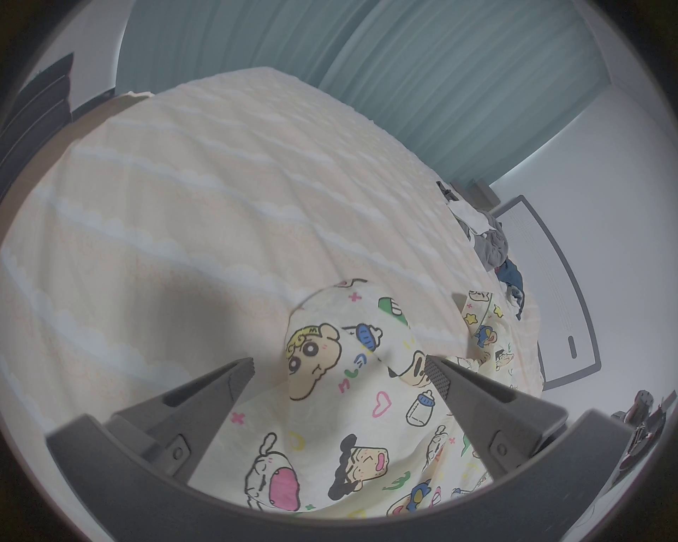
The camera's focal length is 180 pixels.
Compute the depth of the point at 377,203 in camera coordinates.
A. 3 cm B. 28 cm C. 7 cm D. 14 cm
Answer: B
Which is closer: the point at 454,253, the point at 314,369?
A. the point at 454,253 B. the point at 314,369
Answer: B
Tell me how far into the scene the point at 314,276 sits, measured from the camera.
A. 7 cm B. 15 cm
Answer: B
